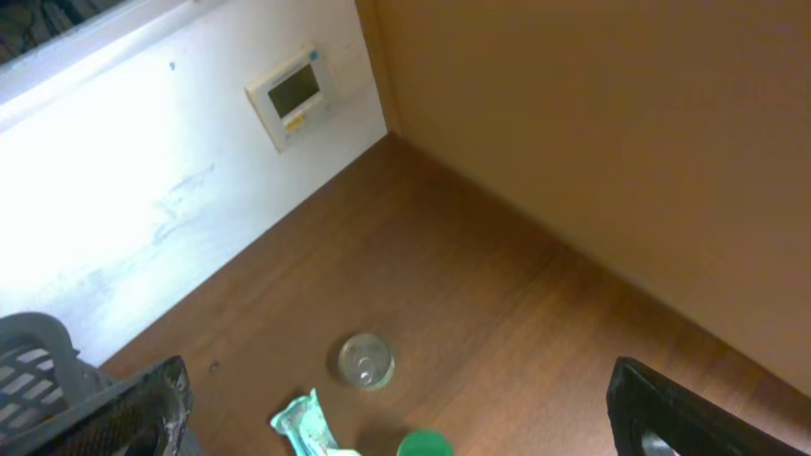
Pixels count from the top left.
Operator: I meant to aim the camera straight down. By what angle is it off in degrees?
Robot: 34
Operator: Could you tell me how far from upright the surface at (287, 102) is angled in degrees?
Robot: 2
